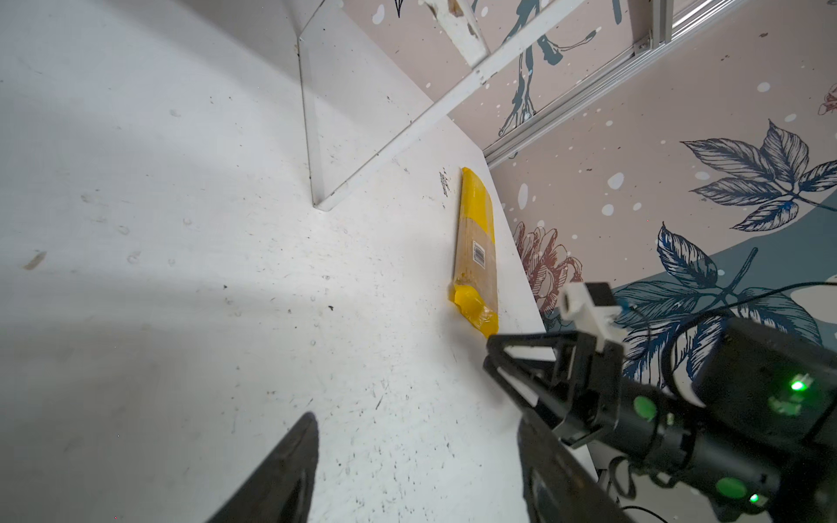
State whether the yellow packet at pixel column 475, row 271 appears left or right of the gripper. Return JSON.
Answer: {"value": "right"}
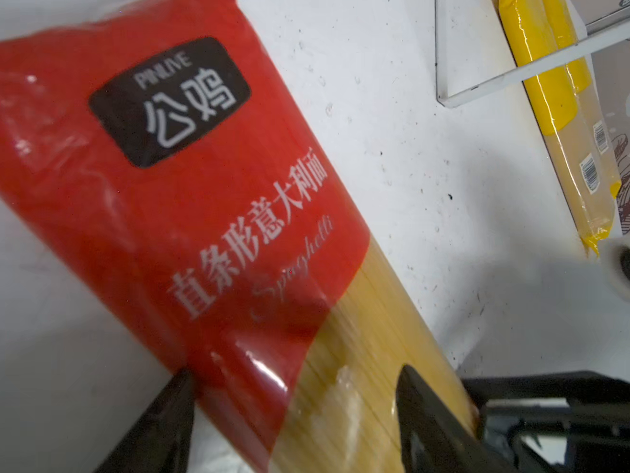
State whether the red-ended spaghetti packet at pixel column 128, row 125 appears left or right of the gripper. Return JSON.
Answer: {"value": "left"}
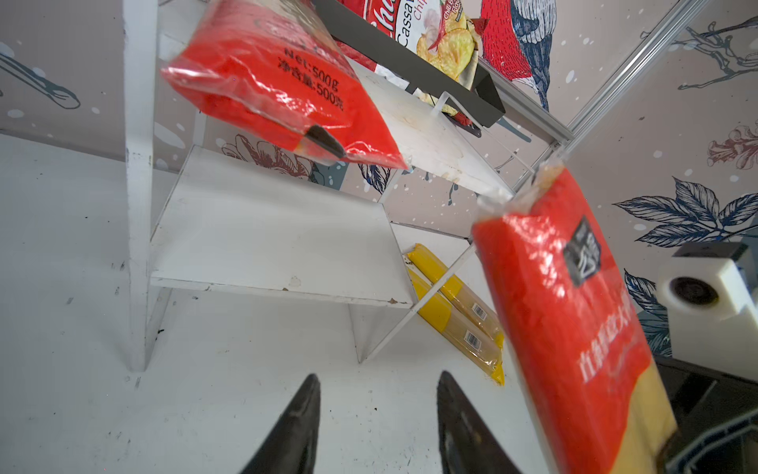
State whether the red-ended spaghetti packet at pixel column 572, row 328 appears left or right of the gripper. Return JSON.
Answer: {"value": "right"}
